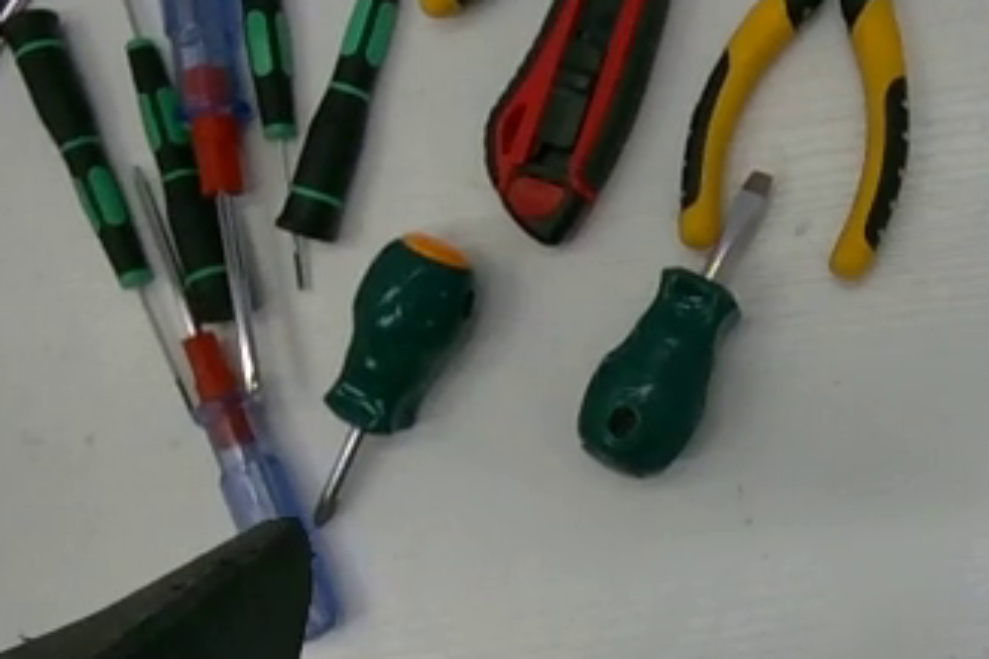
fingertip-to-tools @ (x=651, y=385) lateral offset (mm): left: 3
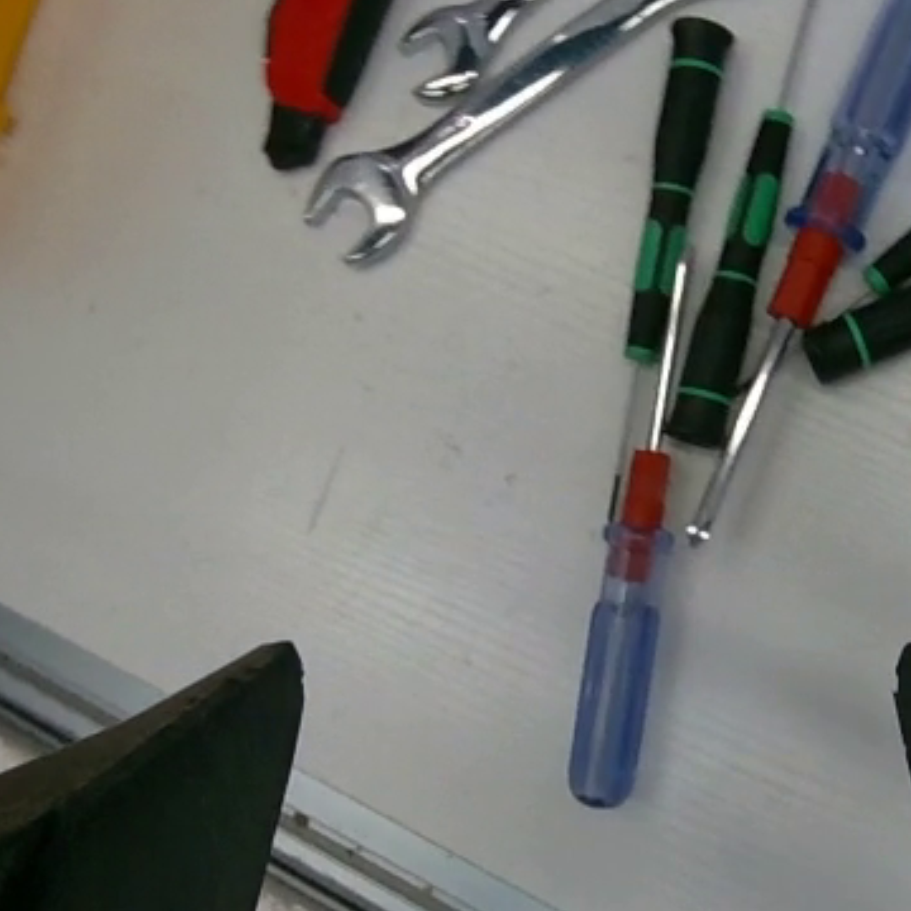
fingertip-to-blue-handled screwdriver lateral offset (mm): right: 6
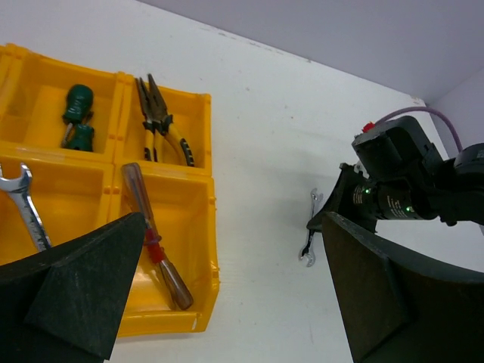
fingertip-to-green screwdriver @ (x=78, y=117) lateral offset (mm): left: 216
